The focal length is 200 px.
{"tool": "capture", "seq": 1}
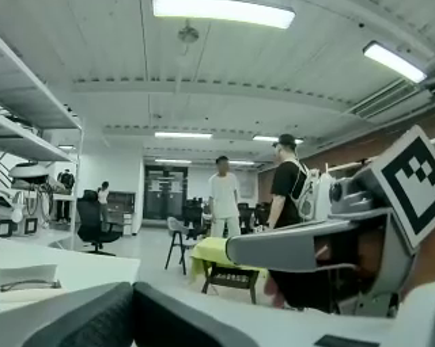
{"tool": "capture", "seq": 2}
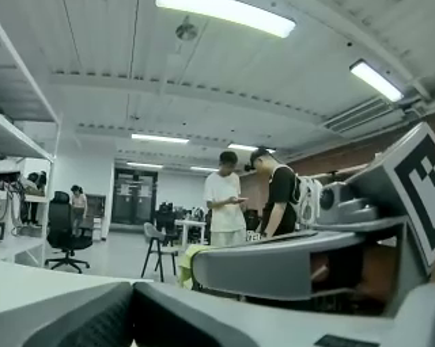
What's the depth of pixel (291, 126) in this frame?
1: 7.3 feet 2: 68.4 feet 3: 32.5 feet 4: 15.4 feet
4
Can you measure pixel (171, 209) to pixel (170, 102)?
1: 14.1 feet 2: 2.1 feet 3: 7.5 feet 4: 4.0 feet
3
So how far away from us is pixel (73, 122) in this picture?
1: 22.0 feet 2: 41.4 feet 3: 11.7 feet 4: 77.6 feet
3
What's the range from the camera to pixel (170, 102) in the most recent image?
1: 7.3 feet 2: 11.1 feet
2
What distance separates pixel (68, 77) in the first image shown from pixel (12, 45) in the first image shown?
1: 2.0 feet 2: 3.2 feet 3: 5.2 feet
2
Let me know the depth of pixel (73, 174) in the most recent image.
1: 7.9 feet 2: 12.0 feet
2
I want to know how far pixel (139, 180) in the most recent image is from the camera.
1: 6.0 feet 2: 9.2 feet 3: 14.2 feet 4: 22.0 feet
3
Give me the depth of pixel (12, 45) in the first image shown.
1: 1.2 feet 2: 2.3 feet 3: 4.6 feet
3
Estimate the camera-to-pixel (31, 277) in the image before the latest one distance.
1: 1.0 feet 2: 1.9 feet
1
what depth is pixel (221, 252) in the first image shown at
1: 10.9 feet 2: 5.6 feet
2
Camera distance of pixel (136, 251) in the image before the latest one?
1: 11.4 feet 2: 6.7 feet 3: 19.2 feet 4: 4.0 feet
1
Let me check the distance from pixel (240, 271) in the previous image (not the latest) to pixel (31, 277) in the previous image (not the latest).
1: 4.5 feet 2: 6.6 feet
2
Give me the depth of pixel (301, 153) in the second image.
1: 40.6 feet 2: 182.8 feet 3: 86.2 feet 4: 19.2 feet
4
